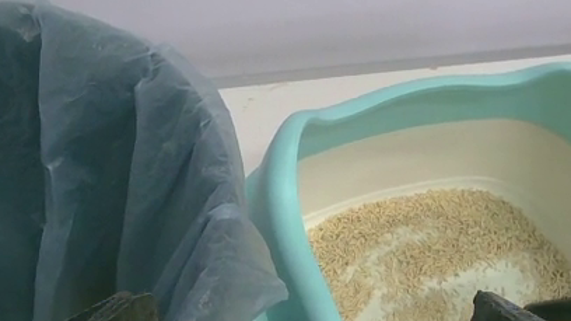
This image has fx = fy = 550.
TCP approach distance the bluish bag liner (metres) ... 0.12
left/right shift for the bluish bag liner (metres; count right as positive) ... -0.13
